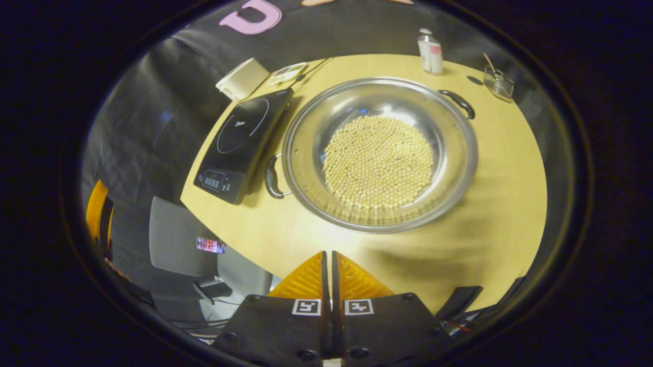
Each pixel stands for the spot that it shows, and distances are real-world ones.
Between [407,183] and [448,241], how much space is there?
11.8 cm

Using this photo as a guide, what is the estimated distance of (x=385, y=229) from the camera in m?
0.176

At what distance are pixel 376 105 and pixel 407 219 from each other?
24.4 centimetres

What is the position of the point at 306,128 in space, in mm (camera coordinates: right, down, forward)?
(-37, -120, 273)

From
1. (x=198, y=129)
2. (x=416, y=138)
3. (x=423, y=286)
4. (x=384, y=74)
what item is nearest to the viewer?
(x=423, y=286)

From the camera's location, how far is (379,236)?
21.5 cm

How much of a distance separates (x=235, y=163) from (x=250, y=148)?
0.171 feet

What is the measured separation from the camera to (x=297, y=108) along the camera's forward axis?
385 mm

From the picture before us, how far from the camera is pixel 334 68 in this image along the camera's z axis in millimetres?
411

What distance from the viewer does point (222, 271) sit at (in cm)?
74.3

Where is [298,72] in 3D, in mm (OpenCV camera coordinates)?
(-106, -480, 454)

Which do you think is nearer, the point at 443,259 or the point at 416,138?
the point at 443,259

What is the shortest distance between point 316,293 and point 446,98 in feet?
1.011

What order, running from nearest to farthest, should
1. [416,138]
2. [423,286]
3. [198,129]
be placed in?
[423,286]
[416,138]
[198,129]

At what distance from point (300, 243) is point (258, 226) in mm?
104

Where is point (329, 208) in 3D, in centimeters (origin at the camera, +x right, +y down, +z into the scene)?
(0.2, 3.3, 22.4)

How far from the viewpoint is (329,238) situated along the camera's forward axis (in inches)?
9.54

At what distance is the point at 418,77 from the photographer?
28.8cm

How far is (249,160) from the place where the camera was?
31.1cm

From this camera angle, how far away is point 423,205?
0.189 m

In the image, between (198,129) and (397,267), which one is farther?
(198,129)

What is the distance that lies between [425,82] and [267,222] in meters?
0.528

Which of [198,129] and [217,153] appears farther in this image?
[198,129]
